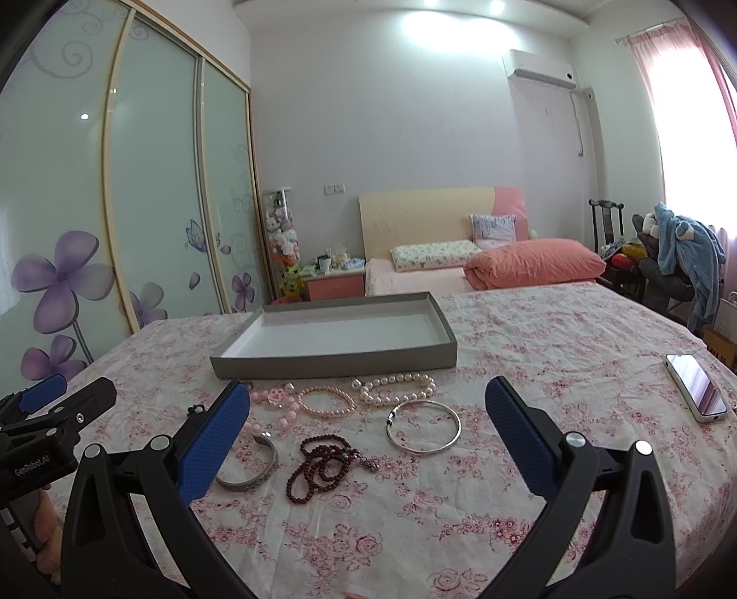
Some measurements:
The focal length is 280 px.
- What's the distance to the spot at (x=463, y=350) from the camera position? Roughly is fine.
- Around 37 cm
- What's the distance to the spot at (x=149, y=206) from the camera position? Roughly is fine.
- Around 101 cm
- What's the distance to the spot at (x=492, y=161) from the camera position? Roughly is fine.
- Around 218 cm
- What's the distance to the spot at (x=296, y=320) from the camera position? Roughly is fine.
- Around 53 cm
